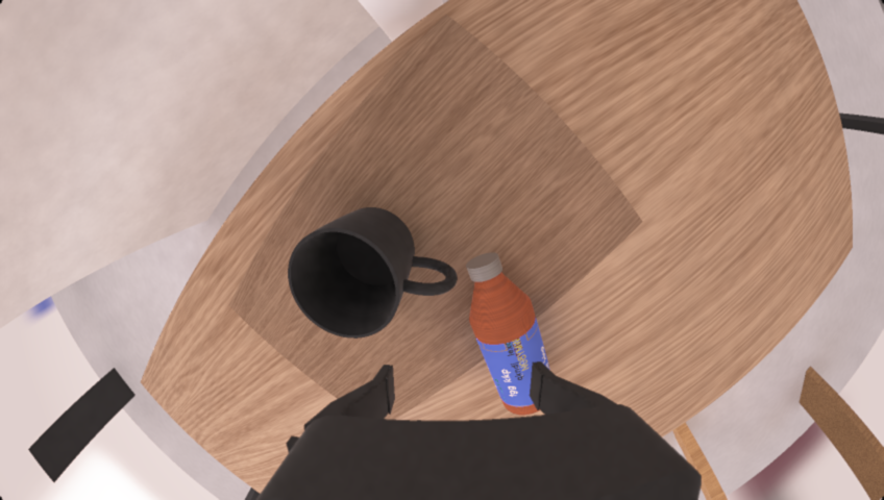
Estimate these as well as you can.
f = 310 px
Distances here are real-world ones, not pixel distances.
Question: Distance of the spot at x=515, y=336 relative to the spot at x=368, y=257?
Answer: About 16.2cm.

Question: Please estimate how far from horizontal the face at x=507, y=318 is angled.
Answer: About 30°.

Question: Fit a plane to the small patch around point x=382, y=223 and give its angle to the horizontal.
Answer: About 87°.

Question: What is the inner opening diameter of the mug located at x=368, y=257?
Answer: About 8.7cm.

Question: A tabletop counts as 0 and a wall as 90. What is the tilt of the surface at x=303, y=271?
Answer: About 89°.

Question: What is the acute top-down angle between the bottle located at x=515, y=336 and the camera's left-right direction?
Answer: About 69°.

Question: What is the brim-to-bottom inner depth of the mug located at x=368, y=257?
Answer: About 8.8cm.

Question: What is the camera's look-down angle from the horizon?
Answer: About 70°.

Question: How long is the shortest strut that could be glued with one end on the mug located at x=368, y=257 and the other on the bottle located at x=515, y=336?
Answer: About 1.0cm.

